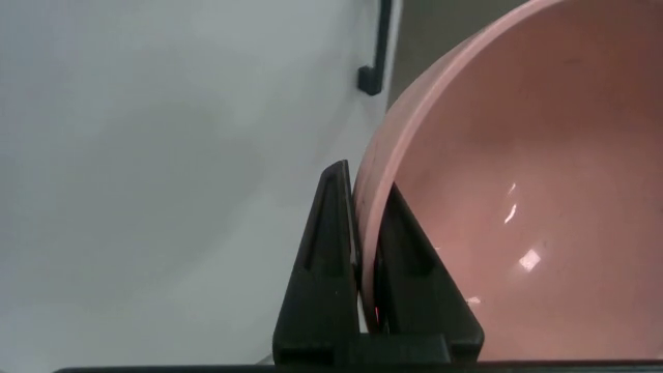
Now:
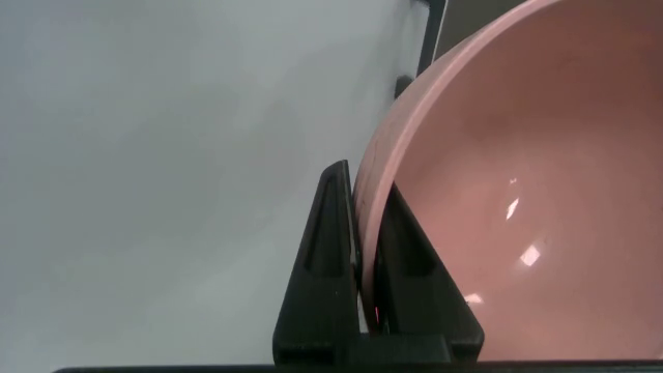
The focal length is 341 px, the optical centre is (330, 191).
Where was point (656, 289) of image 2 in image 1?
[570, 241]
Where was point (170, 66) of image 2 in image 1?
[138, 39]
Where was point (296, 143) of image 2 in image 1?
[266, 126]
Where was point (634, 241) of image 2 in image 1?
[553, 200]
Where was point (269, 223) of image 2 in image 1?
[242, 206]
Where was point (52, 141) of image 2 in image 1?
[24, 101]
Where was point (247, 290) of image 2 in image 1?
[221, 277]
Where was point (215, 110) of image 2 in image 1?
[184, 86]
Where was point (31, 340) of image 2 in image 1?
out of view
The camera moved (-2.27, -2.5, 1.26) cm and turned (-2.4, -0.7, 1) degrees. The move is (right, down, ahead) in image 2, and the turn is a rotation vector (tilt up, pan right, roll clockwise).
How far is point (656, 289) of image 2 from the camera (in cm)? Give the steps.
Match in image 1: (570, 241)
Lens distortion: small
Corrected for the turn = (570, 241) rotated by (2.4, 0.7, -1) degrees = (576, 223)
Parallax in x = 576 − 656 = -80 px
Pixels from centre = 576 − 330 = 246 px
Depth = (focal length × move right − pixels from centre × move ahead) ÷ parallax = (341 × (-2.27) − 246 × 1.26) ÷ (-80) = (-774.07 − 309.96) ÷ (-80) = -1084.03 ÷ (-80) = 13.6 cm
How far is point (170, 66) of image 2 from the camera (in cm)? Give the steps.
Match in image 1: (138, 39)
Lens distortion: small
Corrected for the turn = (138, 39) rotated by (2.4, 0.7, -1) degrees = (137, 26)
Parallax in y = 26 − 66 = -40 px
Pixels from centre = 26 − 191 = -165 px
Depth = (focal length × move down − pixels from centre × move ahead) ÷ parallax = (341 × (-2.5) − (-165) × 1.26) ÷ (-40) = (-852.5 − (-207.9)) ÷ (-40) = -644.6 ÷ (-40) = 16.1 cm
